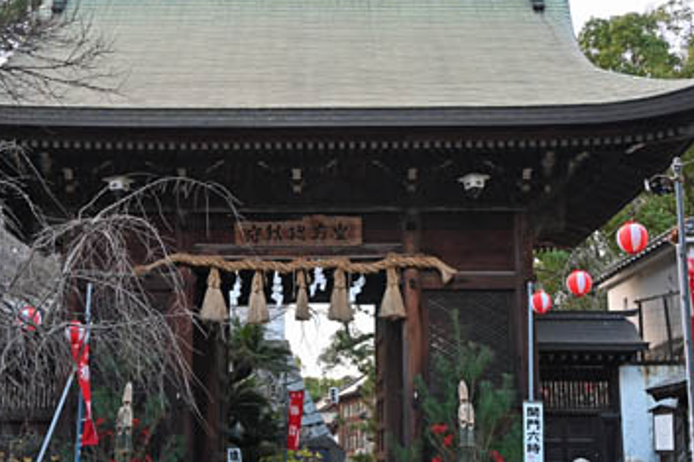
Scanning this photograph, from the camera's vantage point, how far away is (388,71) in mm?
12810

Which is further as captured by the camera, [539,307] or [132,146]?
[539,307]

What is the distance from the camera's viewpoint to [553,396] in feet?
44.4

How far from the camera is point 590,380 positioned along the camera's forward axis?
13598 mm

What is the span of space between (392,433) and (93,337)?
4.27m

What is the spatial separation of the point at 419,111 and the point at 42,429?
6.18m

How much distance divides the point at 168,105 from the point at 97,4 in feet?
17.5

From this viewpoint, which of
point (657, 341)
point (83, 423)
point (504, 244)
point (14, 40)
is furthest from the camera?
point (657, 341)

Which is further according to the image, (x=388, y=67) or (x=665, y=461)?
(x=388, y=67)

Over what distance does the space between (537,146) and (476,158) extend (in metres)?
0.80

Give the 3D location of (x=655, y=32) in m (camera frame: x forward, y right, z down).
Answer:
(24.86, 8.31, -5.35)

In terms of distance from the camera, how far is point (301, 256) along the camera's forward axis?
11.5m

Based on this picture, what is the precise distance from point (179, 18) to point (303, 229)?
17.3 feet

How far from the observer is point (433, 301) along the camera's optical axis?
450 inches

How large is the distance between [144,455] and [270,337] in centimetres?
1074

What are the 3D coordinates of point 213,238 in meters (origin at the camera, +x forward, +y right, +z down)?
(11.70, -1.73, 0.10)

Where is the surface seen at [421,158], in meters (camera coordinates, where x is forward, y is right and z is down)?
(11.36, 0.93, -0.90)

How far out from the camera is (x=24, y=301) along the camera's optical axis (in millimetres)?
7847

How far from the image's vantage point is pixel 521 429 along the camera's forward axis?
417 inches

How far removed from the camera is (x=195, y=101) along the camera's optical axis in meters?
11.3

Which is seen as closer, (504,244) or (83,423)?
(83,423)

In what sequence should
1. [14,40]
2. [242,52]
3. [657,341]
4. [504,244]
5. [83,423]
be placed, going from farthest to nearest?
[657,341]
[242,52]
[504,244]
[83,423]
[14,40]

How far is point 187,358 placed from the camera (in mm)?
11254
